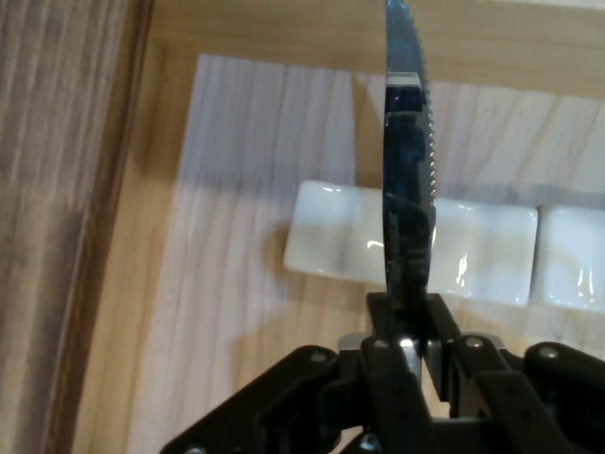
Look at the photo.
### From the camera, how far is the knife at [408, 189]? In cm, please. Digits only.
16.6

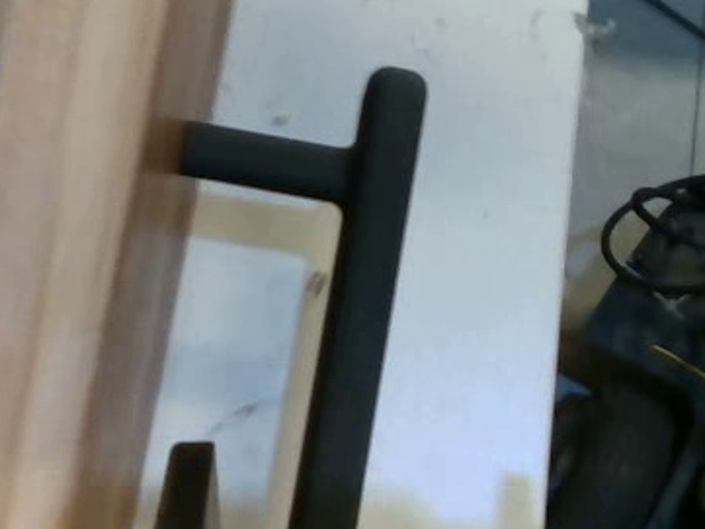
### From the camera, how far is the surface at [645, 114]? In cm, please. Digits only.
98.4

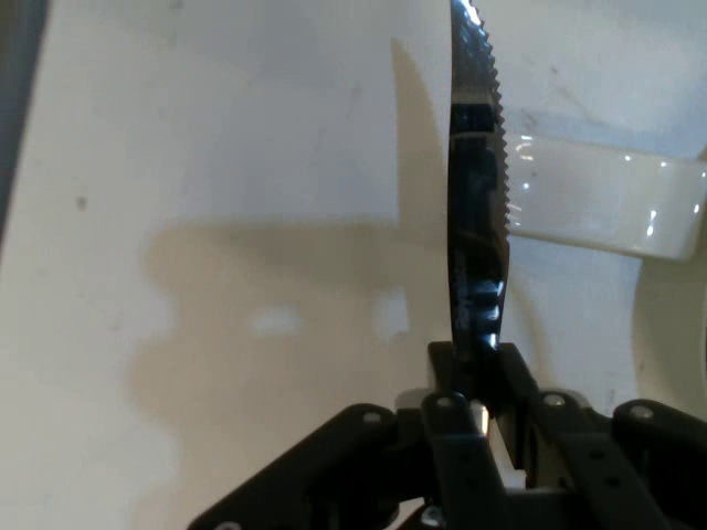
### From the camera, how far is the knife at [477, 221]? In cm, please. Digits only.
16.6

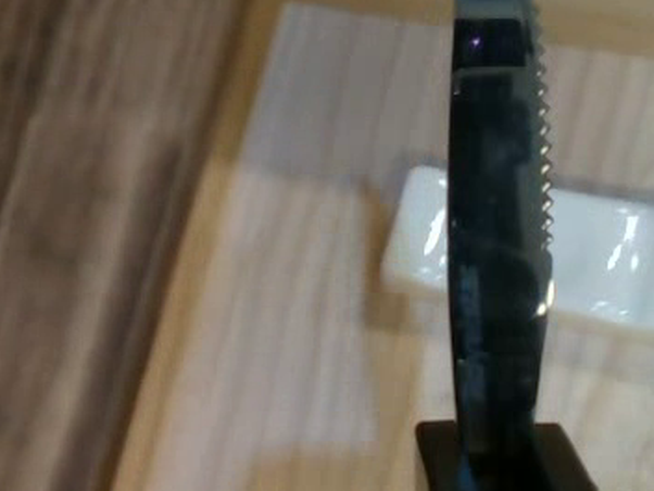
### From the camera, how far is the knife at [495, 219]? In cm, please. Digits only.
16.7

